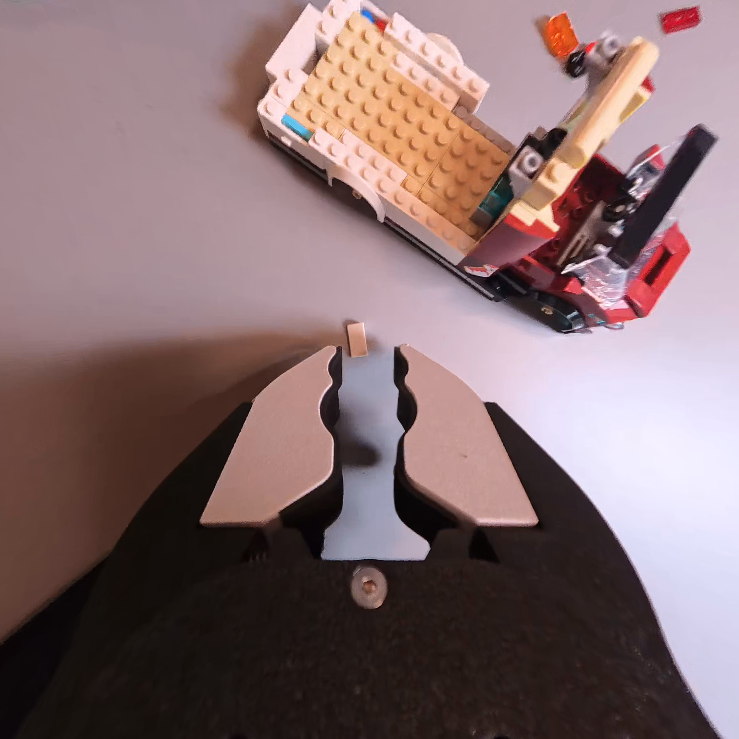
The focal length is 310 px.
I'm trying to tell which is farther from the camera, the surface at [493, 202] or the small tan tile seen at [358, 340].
The small tan tile seen at [358, 340], by depth.
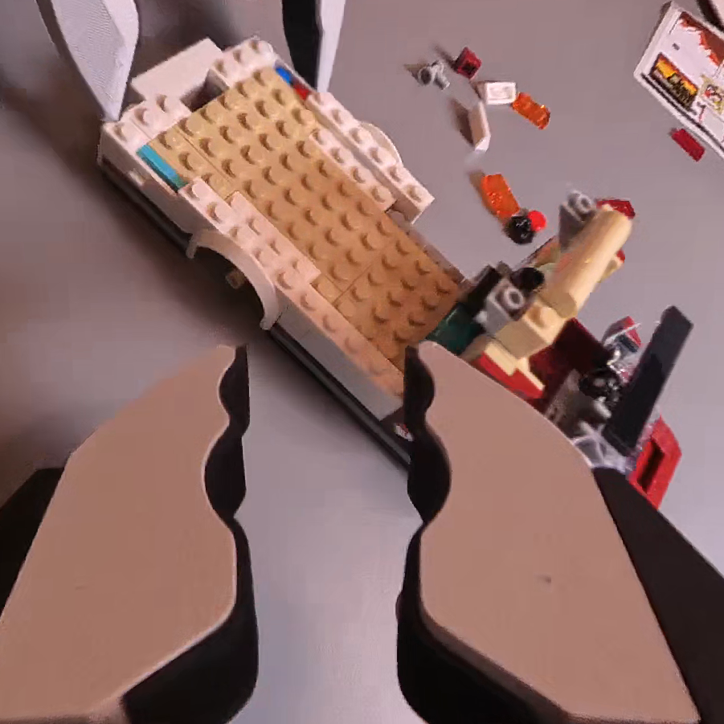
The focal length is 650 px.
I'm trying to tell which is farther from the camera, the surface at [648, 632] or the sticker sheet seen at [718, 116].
The sticker sheet seen at [718, 116], by depth.
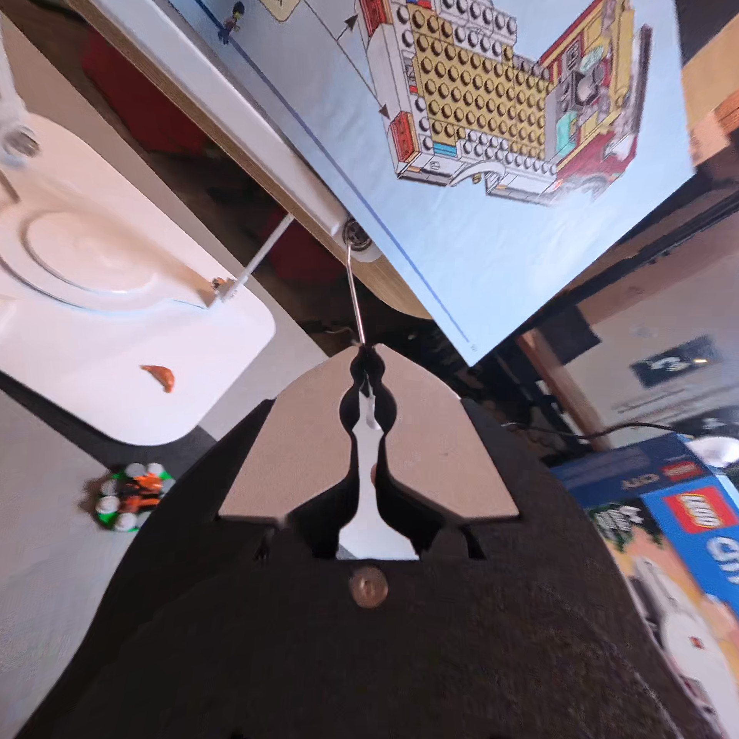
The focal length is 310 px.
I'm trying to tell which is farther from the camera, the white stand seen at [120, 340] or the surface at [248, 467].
The white stand seen at [120, 340], by depth.
